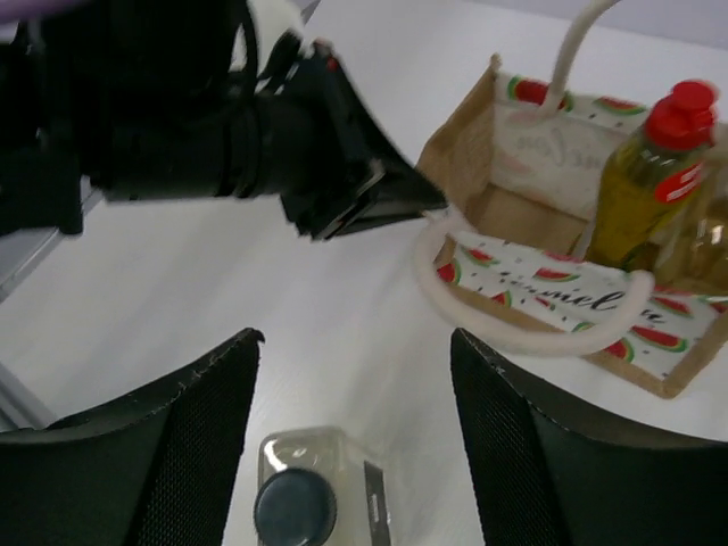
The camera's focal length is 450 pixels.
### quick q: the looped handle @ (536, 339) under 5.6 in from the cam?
no

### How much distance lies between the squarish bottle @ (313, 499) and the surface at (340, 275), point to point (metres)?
0.272 m

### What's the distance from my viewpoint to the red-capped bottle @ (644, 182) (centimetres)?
25.4 cm

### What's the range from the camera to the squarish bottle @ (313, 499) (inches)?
7.5 in

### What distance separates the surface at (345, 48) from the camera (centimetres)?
61.1 cm

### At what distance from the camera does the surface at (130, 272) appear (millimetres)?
498 mm

